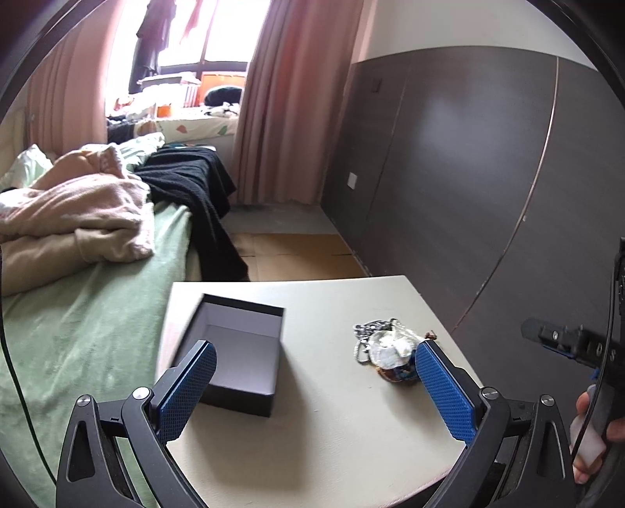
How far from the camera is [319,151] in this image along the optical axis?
4.862 ft

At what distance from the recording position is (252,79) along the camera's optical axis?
1.058 m

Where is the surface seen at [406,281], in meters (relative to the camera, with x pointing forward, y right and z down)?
(0.460, 0.185, 0.019)

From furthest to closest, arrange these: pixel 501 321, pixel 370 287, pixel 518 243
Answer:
pixel 501 321
pixel 518 243
pixel 370 287

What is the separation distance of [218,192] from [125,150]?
0.553 m

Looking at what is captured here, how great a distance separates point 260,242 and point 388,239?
2.239ft

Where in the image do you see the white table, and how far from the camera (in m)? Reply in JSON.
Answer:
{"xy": [328, 422], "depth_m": 0.225}

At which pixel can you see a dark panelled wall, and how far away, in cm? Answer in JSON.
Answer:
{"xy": [488, 176], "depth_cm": 54.3}

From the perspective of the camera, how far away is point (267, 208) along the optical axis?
164.1 centimetres

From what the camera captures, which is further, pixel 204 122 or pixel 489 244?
pixel 204 122

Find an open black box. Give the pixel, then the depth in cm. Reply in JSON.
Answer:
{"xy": [238, 352], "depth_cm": 27.5}

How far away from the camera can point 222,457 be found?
168 millimetres

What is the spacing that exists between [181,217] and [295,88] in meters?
1.207

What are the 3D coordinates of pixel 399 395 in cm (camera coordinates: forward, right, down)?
(26.3, 10.8, 15.7)

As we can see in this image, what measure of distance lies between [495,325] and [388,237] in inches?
25.16

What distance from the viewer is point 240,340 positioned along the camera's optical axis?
0.946ft

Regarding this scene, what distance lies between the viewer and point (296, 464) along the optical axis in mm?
180

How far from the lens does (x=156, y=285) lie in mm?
339

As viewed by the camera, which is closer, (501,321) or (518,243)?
(518,243)

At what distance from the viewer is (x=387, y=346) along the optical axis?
0.904 feet

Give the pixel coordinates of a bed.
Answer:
[78, 313]
